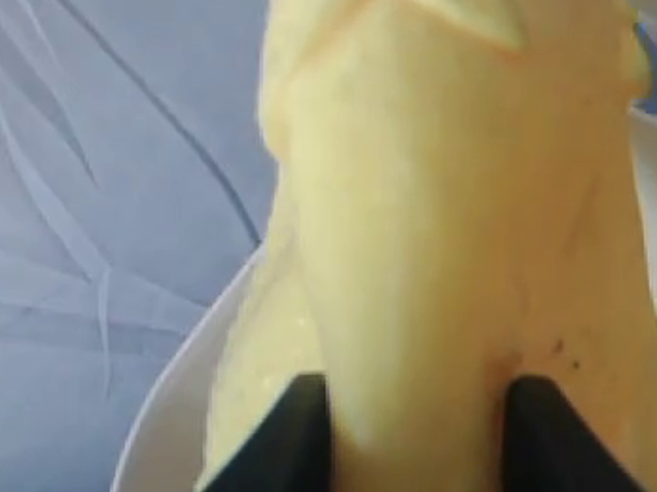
Camera distance of point (235, 466) (inches)? Round it.
4 inches
Farther one, point (55, 369) or point (339, 360)?
Point (55, 369)
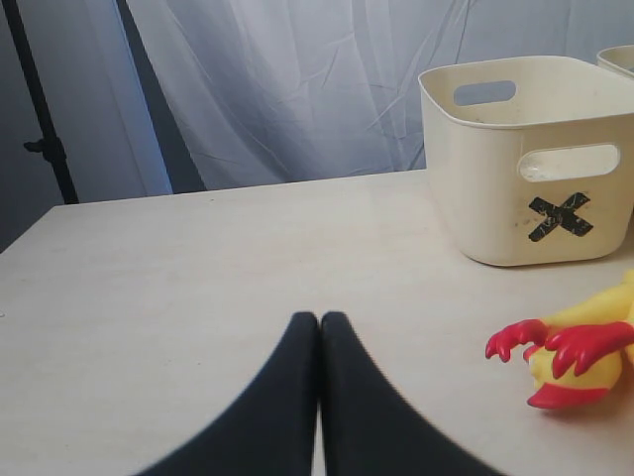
Camera distance of point (415, 359) (inches)? Round it.
15 inches
Farther one, point (547, 417) or point (364, 365)?
Point (547, 417)
